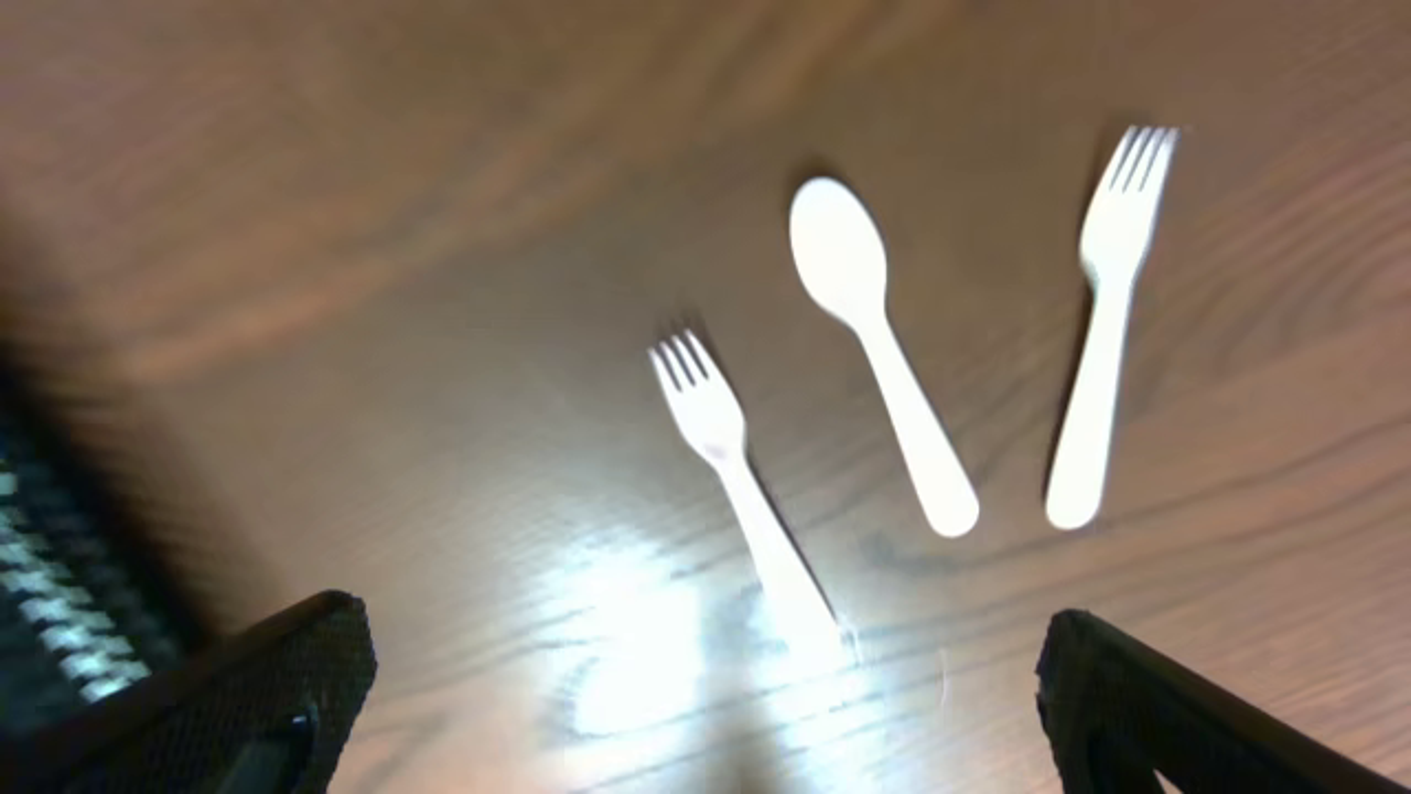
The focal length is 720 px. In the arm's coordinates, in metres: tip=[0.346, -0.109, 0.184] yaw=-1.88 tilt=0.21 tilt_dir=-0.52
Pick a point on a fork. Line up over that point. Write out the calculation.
Fork: at (1118, 223)
Spot straight below the gripper: (679, 372)
Error right in the image ≈ 0.172 m
Error up in the image ≈ 0.061 m
Image right, in the arm's axes = (cos(yaw), sin(yaw)) = (cos(-1.88), sin(-1.88)) = (-0.304, -0.953)
Image up, in the arm's axes = (-sin(yaw), cos(yaw)) = (0.953, -0.304)
Move = error right × image right + error up × image up = 0.172 × (-0.304, -0.953) + 0.061 × (0.953, -0.304) = (0.006, -0.182) m
Goal = tip + move = (0.346, -0.109) + (0.006, -0.182) = (0.352, -0.291) m
Distance to move = √(0.006² + (-0.182)²) = 0.182 m
Lined up already (within 0.02 m)? 0.182 ≥ 0.02, so no
